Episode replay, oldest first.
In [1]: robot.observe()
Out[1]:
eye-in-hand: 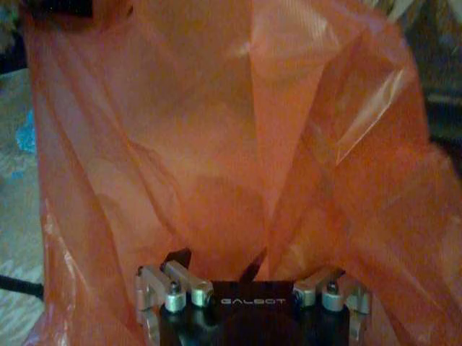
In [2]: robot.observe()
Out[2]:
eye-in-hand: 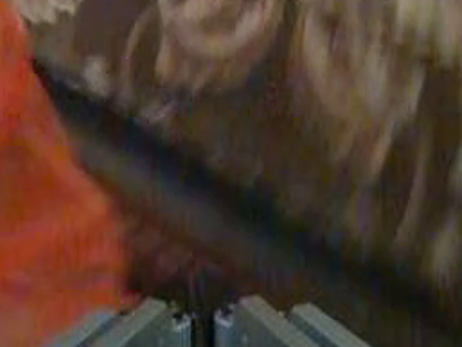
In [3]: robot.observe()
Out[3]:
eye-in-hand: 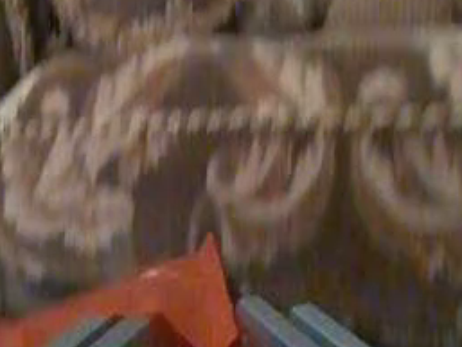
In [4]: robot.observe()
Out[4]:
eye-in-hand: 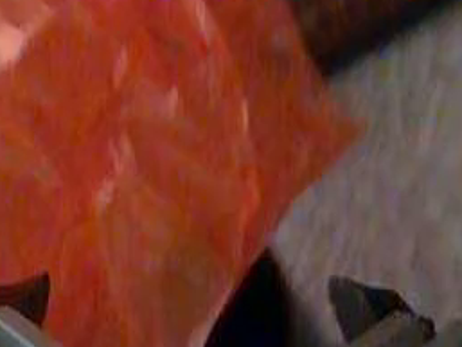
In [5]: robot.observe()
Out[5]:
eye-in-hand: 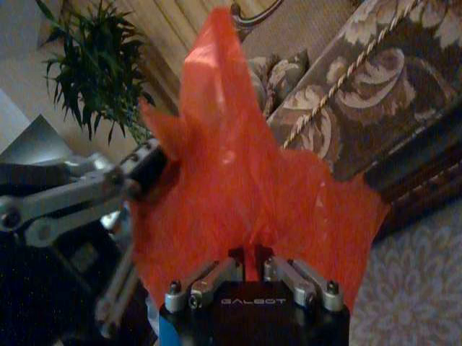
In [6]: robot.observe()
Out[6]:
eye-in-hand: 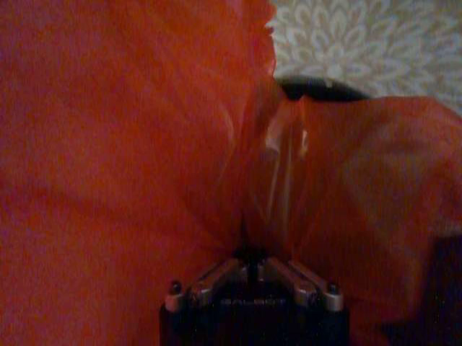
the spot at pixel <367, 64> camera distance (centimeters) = 46
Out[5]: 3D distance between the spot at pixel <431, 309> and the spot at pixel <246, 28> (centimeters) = 137
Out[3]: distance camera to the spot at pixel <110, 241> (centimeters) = 69
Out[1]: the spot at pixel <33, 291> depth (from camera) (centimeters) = 52
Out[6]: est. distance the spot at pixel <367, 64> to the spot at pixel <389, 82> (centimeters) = 5
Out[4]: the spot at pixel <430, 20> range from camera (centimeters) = 87
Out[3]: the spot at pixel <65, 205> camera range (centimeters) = 70
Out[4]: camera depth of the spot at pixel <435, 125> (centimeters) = 77
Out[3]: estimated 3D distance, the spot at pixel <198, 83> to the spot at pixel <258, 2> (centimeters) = 50
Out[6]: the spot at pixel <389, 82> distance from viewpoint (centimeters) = 44
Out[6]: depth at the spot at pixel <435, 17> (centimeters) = 45
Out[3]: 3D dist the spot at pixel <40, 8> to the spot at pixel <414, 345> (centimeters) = 60
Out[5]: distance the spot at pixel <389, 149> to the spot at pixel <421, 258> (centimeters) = 29
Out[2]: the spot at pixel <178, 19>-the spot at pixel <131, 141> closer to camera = spot at pixel <178, 19>
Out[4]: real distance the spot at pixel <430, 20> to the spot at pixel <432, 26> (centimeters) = 1
